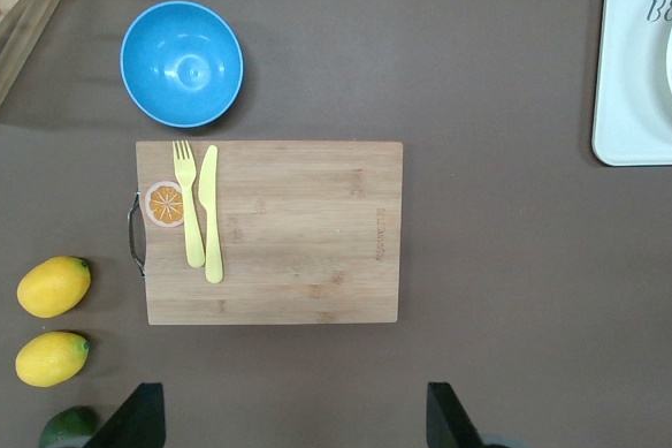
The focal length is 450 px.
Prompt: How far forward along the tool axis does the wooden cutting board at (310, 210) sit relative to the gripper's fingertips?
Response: 0.403 m.

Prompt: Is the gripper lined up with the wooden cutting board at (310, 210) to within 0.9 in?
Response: No

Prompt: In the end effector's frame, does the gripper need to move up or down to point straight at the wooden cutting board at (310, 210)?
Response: Up.

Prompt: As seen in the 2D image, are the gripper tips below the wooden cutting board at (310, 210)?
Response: Yes.

